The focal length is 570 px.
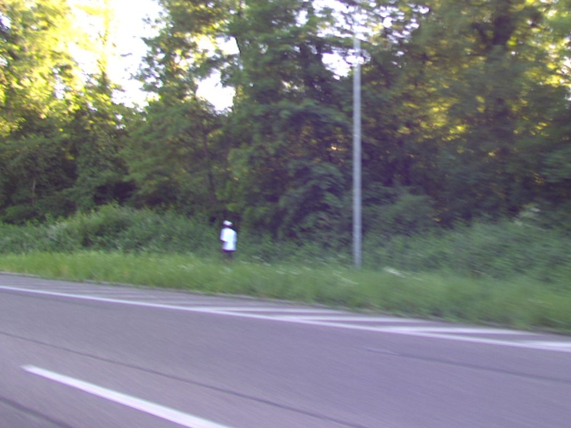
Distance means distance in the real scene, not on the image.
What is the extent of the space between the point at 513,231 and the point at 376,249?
4.60 metres

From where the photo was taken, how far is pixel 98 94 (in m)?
38.1

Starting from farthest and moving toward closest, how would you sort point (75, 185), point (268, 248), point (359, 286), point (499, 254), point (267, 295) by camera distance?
point (75, 185) > point (268, 248) > point (499, 254) > point (267, 295) > point (359, 286)

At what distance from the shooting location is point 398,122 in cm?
2481

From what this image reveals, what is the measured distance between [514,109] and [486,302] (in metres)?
17.1

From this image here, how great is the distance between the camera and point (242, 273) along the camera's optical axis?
1406 centimetres

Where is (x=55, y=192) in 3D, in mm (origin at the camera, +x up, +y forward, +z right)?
(1288, 36199, -14006)

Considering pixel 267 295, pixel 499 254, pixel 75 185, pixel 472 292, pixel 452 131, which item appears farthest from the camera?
pixel 75 185

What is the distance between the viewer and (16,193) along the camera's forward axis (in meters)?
42.5

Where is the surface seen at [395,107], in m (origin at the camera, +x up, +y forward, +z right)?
(4.25, 22.83, 4.53)

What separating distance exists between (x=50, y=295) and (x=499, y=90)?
15.6m

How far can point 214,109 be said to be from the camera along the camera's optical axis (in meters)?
28.4

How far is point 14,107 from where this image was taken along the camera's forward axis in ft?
133

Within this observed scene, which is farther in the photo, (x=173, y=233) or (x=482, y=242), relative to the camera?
(x=173, y=233)

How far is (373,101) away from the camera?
2201cm

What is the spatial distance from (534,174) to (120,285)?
14077mm

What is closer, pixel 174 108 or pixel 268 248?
pixel 268 248

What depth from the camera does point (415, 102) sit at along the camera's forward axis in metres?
24.3

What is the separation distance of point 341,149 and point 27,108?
86.3 feet

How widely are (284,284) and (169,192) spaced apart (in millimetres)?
24469

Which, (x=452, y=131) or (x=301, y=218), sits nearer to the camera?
(x=301, y=218)

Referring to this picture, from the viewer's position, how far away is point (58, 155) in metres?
43.3

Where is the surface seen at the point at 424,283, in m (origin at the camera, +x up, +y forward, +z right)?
(-1.35, 10.99, 2.75)
